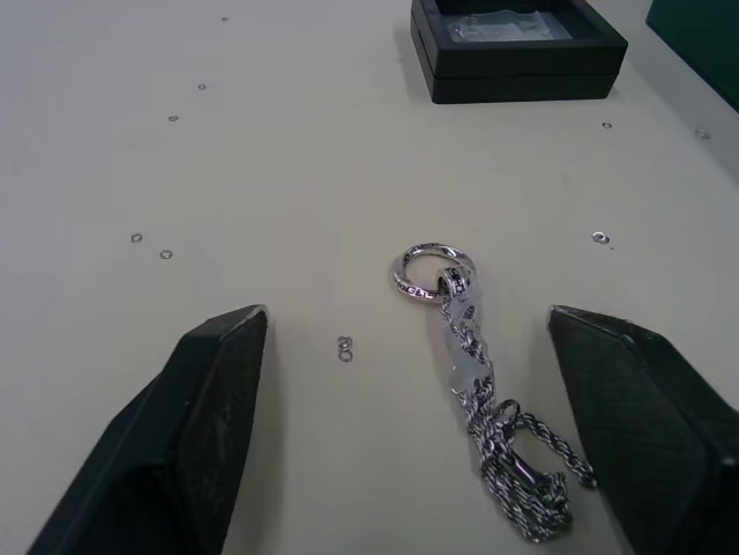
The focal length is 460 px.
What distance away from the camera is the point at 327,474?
85mm

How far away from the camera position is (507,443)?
0.089 metres

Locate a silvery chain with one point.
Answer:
(480,393)

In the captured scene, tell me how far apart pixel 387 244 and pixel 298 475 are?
0.062m

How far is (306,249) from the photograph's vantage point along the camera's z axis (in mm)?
122

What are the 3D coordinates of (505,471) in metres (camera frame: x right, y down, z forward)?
(0.025, 0.037, 0.085)

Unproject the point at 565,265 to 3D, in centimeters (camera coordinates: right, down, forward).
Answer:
(5.1, -0.3, 11.8)

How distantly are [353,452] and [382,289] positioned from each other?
4.0 centimetres

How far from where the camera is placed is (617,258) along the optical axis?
0.392 feet

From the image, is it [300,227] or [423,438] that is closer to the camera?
[423,438]

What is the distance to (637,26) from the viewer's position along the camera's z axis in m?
0.217

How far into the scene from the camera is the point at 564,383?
9.7 centimetres

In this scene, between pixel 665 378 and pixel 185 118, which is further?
pixel 185 118

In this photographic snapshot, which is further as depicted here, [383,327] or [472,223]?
[472,223]

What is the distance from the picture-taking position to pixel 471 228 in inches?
4.98

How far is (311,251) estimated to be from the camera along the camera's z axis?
12.2 centimetres

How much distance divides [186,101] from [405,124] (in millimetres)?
85

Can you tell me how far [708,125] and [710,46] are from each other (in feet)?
0.146
